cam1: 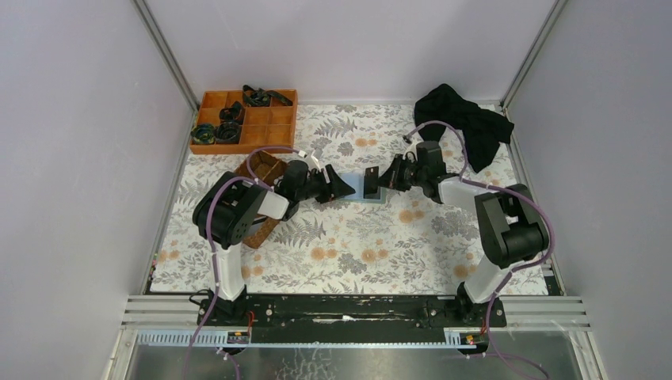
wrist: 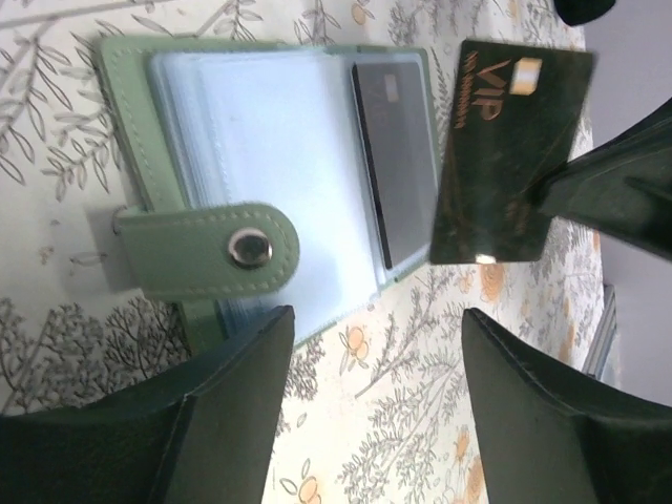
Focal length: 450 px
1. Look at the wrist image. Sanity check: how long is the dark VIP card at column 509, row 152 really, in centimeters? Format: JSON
{"estimate_cm": 8.3}
